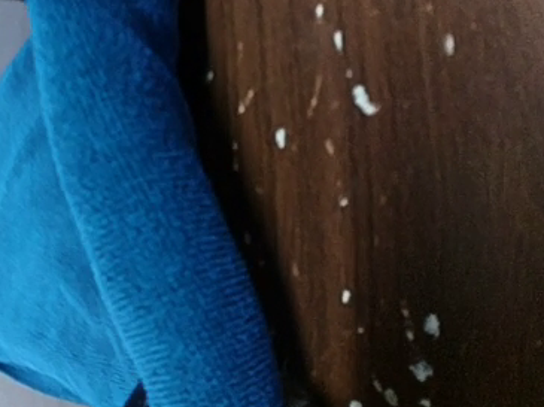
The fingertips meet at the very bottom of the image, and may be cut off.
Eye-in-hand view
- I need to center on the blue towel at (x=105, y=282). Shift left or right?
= left
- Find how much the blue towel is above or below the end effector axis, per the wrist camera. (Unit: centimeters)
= up by 2.8
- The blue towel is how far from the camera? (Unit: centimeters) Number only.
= 8.5
